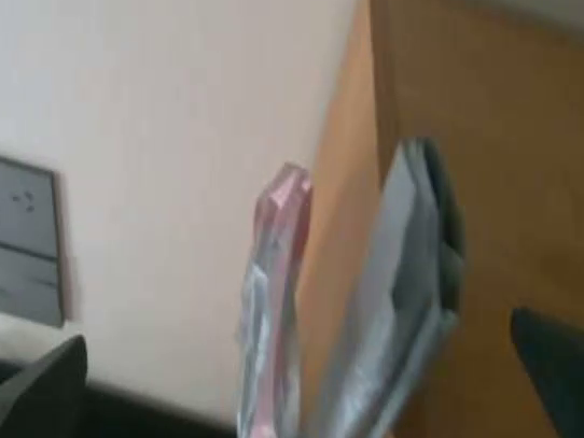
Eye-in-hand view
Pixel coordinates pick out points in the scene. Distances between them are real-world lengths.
distance from the point at <574, 170> to the point at <175, 151>:
31.7 cm.
distance from the point at <44, 61> to the point at <358, 391>:
38.8 cm.
distance from the point at <518, 152> to the point at <347, 104>:
11.4 cm.
shallower of the point at <518, 152> and the point at <175, 151>:
The point at <518, 152>.
the point at <44, 61> distance from lens:
44.1 cm.
depth reading for the point at <485, 389>:
18.4 cm.
farthest of the point at <347, 104> and the point at <358, 391>:
The point at <347, 104>.
